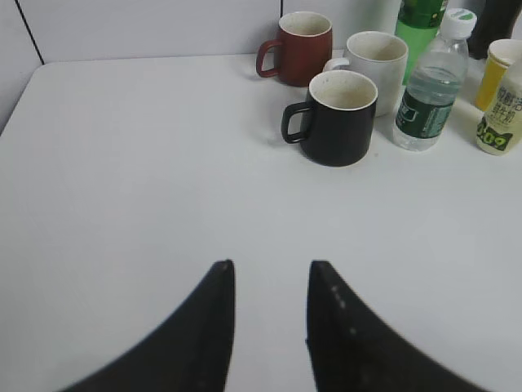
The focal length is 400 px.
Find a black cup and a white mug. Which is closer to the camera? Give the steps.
Black cup: at (336, 118), depth ≈ 45.1 cm
White mug: at (375, 66), depth ≈ 51.8 cm
Compare the depths: 45.1 < 51.8
Closer: black cup
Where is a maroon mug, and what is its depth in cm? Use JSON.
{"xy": [298, 45], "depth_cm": 57.3}
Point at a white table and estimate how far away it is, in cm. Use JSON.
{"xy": [123, 180], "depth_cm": 48.1}
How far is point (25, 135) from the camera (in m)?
0.538
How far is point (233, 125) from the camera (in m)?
0.556
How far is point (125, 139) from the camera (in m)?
0.534
